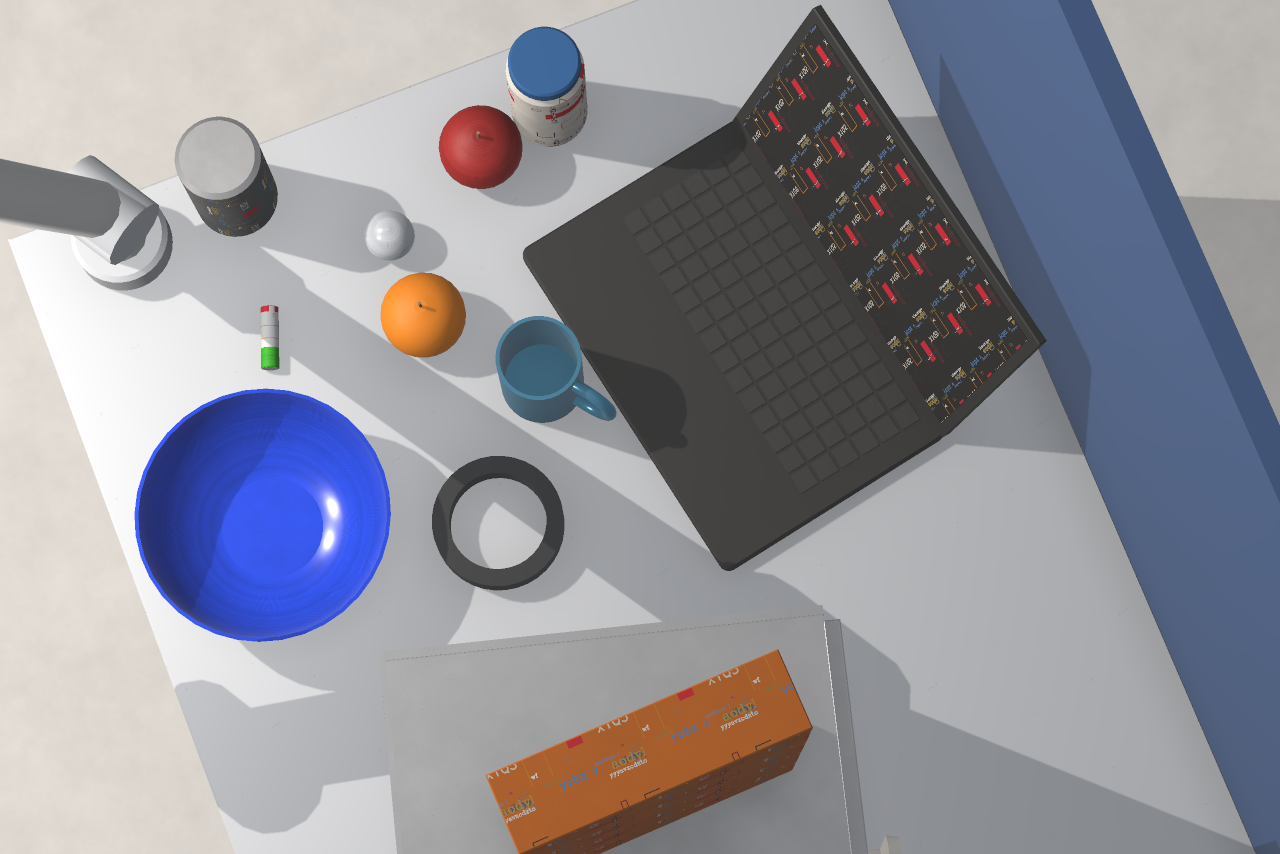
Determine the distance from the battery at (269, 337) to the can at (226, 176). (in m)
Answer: 0.15
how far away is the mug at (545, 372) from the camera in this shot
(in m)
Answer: 2.53
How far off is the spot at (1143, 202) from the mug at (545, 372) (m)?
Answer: 0.64
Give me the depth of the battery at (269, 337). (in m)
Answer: 2.53
